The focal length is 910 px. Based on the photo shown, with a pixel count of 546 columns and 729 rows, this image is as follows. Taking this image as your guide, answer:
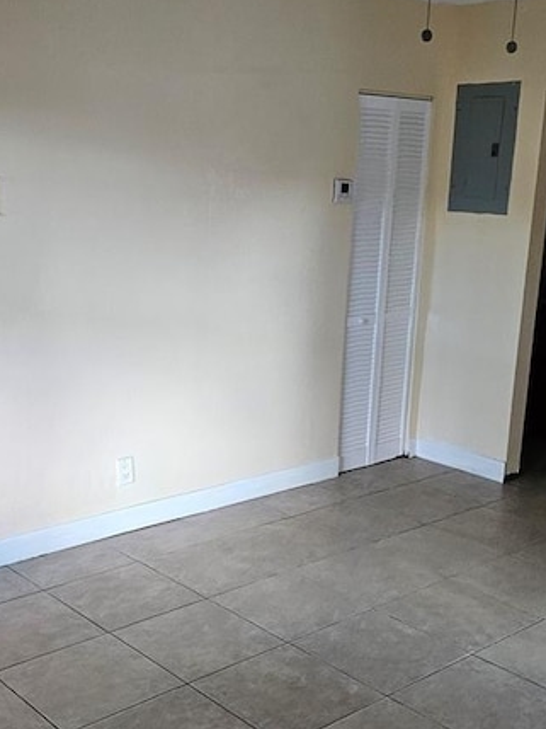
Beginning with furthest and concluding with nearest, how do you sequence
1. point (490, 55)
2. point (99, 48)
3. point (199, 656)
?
point (490, 55) > point (99, 48) > point (199, 656)

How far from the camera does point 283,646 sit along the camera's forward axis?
325cm

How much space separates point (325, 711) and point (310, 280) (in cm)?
245

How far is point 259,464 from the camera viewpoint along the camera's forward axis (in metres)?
4.75

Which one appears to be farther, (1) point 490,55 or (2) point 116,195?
(1) point 490,55

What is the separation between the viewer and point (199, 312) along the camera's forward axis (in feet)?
14.1

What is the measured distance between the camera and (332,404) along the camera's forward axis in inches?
199

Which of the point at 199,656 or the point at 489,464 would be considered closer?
the point at 199,656

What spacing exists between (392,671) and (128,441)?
1.65 metres

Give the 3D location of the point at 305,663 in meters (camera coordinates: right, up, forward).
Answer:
(0.11, -1.04, 3.14)

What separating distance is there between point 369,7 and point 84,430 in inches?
101

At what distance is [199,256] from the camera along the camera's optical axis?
4.26 m

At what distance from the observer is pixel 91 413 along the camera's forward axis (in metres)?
3.99

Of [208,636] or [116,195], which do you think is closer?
[208,636]

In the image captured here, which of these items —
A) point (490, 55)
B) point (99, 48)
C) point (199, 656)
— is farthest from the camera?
point (490, 55)

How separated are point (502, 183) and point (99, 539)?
111 inches

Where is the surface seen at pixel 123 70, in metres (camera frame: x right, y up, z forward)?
(-0.63, 1.21, 3.84)

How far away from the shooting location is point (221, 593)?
3655 millimetres

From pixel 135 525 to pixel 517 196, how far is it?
2625 millimetres

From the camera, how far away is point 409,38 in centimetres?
495

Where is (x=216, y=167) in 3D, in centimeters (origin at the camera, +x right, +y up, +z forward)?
(-26, 90, 425)

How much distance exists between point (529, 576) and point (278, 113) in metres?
2.43

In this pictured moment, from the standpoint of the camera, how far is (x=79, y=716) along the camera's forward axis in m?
2.75
